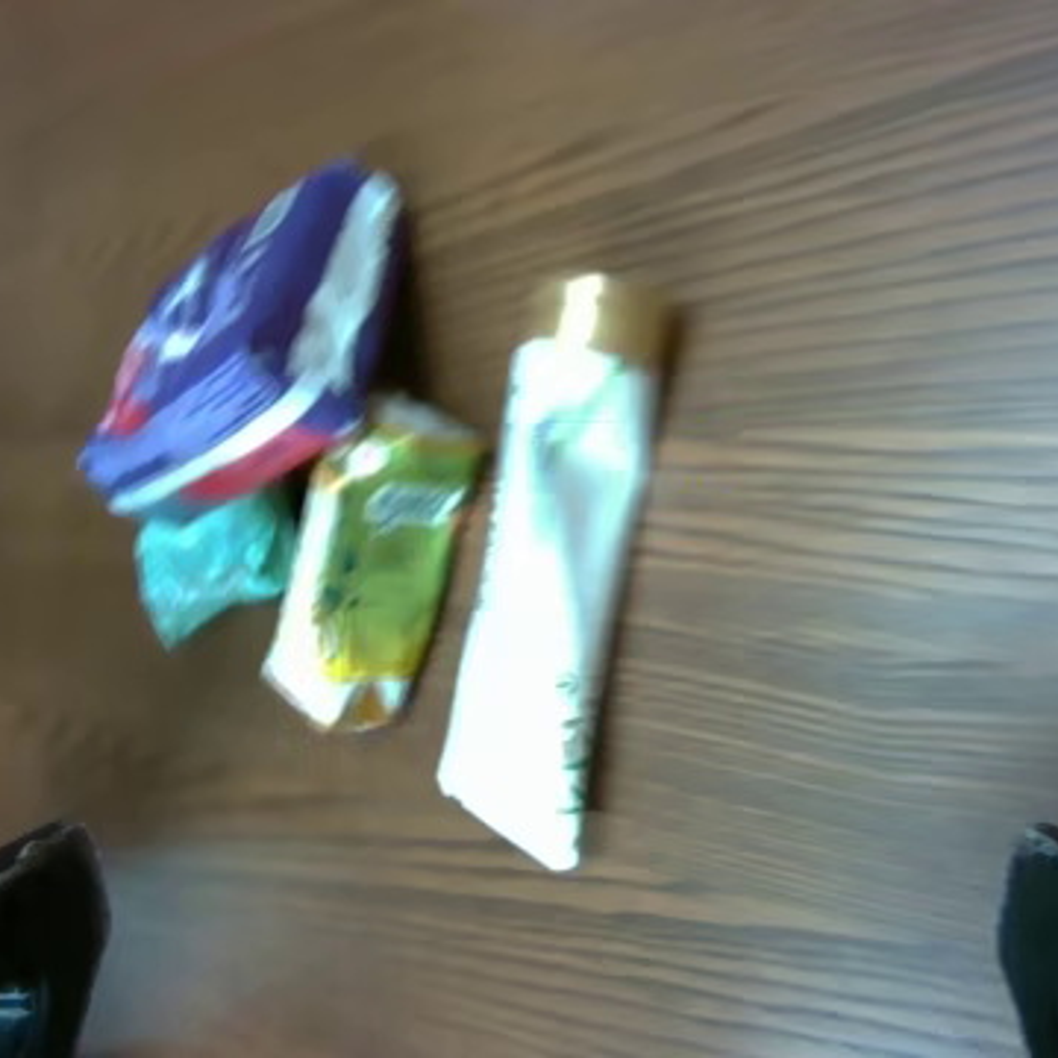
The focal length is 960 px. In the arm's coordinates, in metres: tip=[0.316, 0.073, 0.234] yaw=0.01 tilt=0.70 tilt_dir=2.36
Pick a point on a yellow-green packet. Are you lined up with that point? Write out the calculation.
Yellow-green packet: at (389, 495)
Where the gripper would land if it went straight down: (939, 669)
Offset right in the image ≈ -0.195 m
Offset up in the image ≈ 0.061 m
Image right, in the arm's axes = (cos(yaw), sin(yaw)) = (cos(0.01), sin(0.01)) = (1.000, 0.010)
Image up, in the arm's axes = (-sin(yaw), cos(yaw)) = (-0.010, 1.000)
Move = offset right × image right + offset up × image up = -0.195 × (1.000, 0.010) + 0.061 × (-0.010, 1.000) = (-0.196, 0.059) m
Goal = tip + move = (0.316, 0.073) + (-0.196, 0.059) = (0.120, 0.132) m
Length of the move = √((-0.196)² + 0.059²) = 0.205 m
Lined up (within 0.02 m)? 0.205 ≥ 0.02, so no
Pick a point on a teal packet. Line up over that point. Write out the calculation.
Teal packet: at (218, 556)
Where the gripper would land if it went straight down: (939, 669)
Offset right in the image ≈ -0.311 m
Offset up in the image ≈ 0.037 m
Image right, in the arm's axes = (cos(yaw), sin(yaw)) = (cos(0.01), sin(0.01)) = (1.000, 0.010)
Image up, in the arm's axes = (-sin(yaw), cos(yaw)) = (-0.010, 1.000)
Move = offset right × image right + offset up × image up = -0.311 × (1.000, 0.010) + 0.037 × (-0.010, 1.000) = (-0.311, 0.034) m
Goal = tip + move = (0.316, 0.073) + (-0.311, 0.034) = (0.005, 0.107) m
Length of the move = √((-0.311)² + 0.034²) = 0.313 m
Lined up to begin with (within 0.02 m)? 0.313 ≥ 0.02, so no
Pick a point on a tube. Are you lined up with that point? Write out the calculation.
Tube: at (577, 412)
Where the gripper would land if it went straight down: (939, 669)
Offset right in the image ≈ -0.113 m
Offset up in the image ≈ 0.087 m
Image right, in the arm's axes = (cos(yaw), sin(yaw)) = (cos(0.01), sin(0.01)) = (1.000, 0.010)
Image up, in the arm's axes = (-sin(yaw), cos(yaw)) = (-0.010, 1.000)
Move = offset right × image right + offset up × image up = -0.113 × (1.000, 0.010) + 0.087 × (-0.010, 1.000) = (-0.114, 0.086) m
Goal = tip + move = (0.316, 0.073) + (-0.114, 0.086) = (0.202, 0.159) m
Length of the move = √((-0.114)² + 0.086²) = 0.143 m
Lined up (within 0.02 m)? 0.143 ≥ 0.02, so no
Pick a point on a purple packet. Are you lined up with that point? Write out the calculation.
Purple packet: at (239, 392)
Where the gripper would land if it went straight down: (939, 669)
Offset right in the image ≈ -0.217 m
Offset up in the image ≈ 0.094 m
Image right, in the arm's axes = (cos(yaw), sin(yaw)) = (cos(0.01), sin(0.01)) = (1.000, 0.010)
Image up, in the arm's axes = (-sin(yaw), cos(yaw)) = (-0.010, 1.000)
Move = offset right × image right + offset up × image up = -0.217 × (1.000, 0.010) + 0.094 × (-0.010, 1.000) = (-0.218, 0.092) m
Goal = tip + move = (0.316, 0.073) + (-0.218, 0.092) = (0.098, 0.165) m
Length of the move = √((-0.218)² + 0.092²) = 0.237 m
Lined up (within 0.02 m)? 0.237 ≥ 0.02, so no
